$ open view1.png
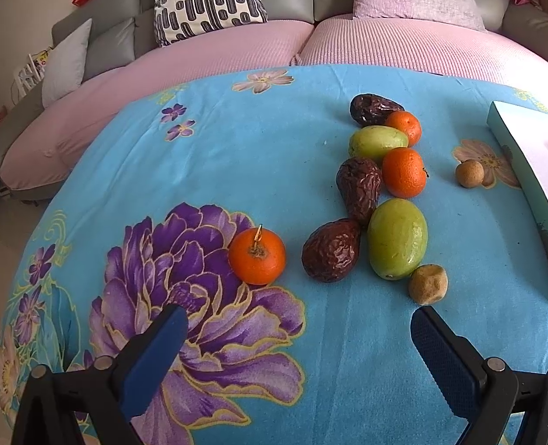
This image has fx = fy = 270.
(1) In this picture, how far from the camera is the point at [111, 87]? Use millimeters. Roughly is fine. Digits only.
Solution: 611
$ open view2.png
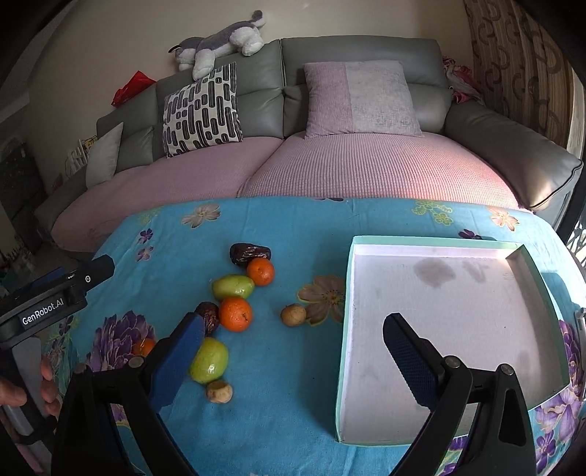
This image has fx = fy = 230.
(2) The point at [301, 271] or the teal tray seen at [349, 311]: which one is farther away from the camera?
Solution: point at [301, 271]
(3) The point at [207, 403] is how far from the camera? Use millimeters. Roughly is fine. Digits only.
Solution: 178
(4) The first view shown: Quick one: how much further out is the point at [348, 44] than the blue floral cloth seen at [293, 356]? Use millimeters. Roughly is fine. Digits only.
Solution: 286
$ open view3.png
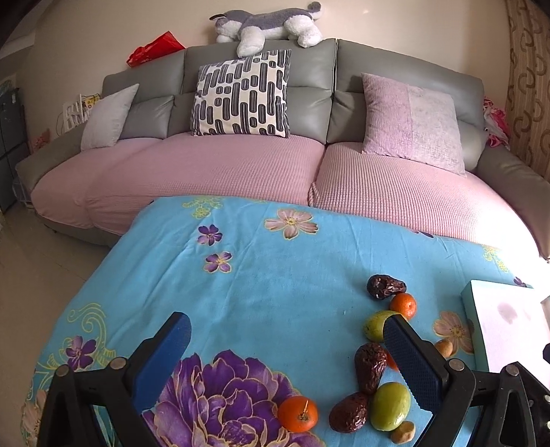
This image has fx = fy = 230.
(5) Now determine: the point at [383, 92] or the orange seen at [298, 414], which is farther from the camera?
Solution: point at [383, 92]
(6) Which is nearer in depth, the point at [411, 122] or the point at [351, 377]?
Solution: point at [351, 377]
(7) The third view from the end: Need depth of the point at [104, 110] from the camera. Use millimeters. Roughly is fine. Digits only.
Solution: 558
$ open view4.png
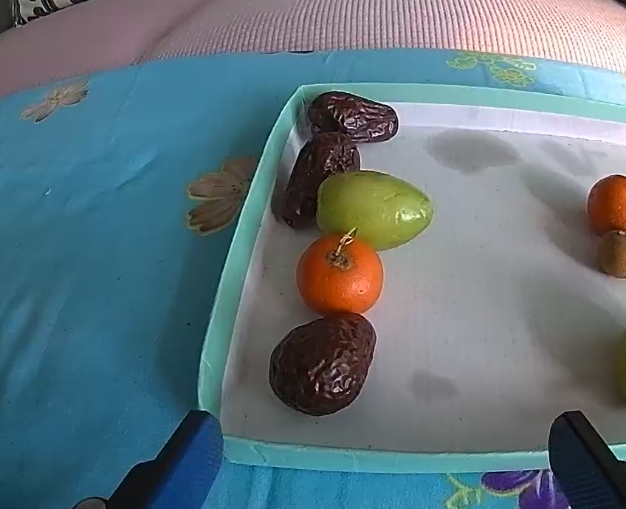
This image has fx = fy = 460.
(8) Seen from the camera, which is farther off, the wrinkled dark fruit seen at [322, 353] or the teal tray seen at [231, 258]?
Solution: teal tray
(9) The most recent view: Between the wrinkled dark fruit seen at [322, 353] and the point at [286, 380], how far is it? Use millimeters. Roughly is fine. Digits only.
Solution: 16
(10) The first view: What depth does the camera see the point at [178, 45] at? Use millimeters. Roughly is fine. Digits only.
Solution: 664
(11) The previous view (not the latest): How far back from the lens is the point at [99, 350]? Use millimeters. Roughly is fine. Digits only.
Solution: 188
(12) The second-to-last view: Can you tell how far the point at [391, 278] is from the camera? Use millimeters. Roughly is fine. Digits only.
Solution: 258
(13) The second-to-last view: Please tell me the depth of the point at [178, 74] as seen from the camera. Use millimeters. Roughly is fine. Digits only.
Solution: 1011
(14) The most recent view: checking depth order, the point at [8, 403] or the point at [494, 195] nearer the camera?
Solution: point at [8, 403]
